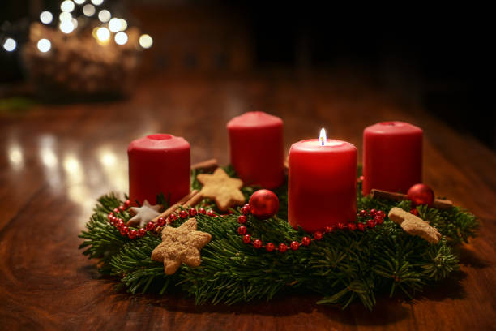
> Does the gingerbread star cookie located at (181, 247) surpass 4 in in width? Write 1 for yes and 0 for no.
0
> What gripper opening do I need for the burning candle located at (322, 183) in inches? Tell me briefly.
Maybe 2.6 in.
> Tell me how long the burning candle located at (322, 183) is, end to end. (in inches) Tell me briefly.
Probably 3.8 in.
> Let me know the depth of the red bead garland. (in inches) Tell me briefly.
Estimated at 30.5 in.
